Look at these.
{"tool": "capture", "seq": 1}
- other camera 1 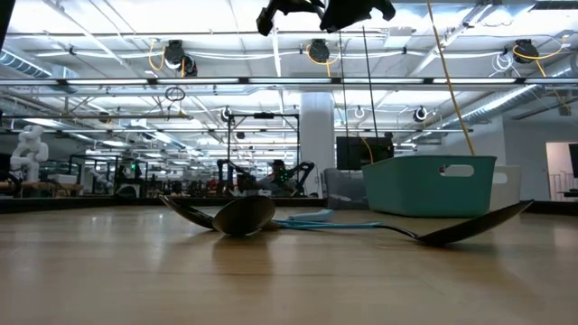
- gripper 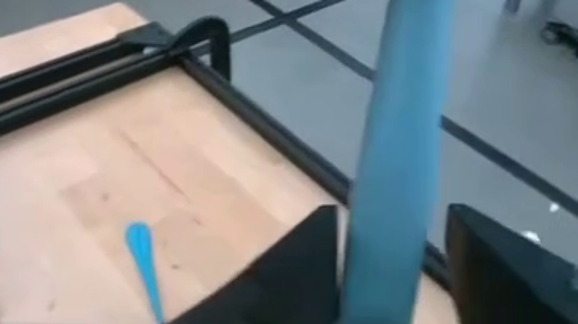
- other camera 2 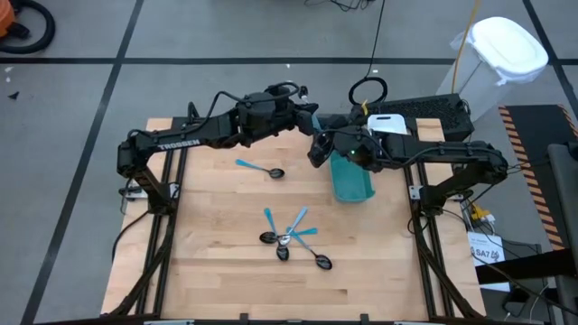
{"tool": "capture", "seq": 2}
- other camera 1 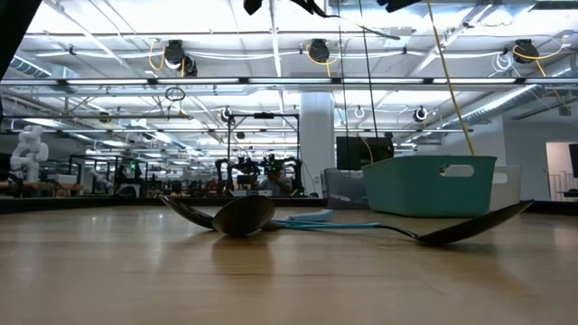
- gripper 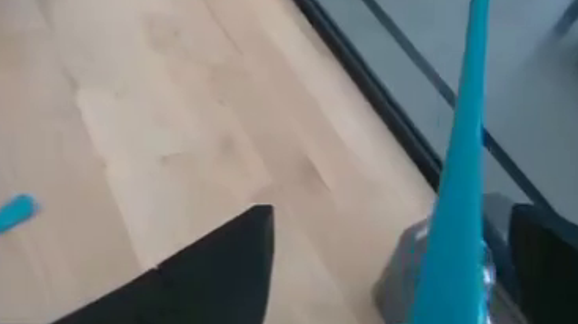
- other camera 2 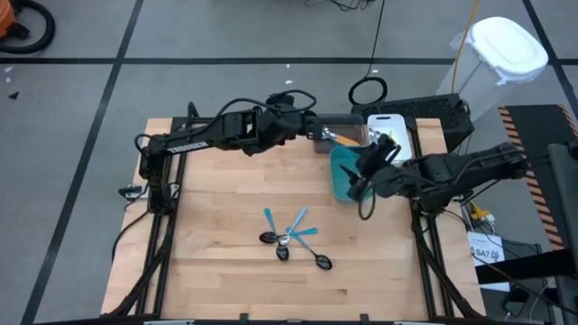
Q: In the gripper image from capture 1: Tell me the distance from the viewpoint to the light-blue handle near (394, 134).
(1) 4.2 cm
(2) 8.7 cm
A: 2
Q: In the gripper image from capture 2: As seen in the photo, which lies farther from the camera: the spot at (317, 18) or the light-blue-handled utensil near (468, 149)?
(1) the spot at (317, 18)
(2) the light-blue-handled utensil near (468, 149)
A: 1
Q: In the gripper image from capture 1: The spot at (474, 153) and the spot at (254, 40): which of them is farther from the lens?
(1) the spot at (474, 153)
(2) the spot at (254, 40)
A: 2
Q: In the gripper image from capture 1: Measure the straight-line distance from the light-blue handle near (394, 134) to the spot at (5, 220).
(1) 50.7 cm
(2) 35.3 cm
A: 1
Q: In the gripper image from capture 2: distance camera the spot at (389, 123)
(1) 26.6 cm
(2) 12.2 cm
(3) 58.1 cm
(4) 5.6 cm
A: 3
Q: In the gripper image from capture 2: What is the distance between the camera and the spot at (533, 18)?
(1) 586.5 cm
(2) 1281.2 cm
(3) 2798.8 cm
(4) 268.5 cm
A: 4
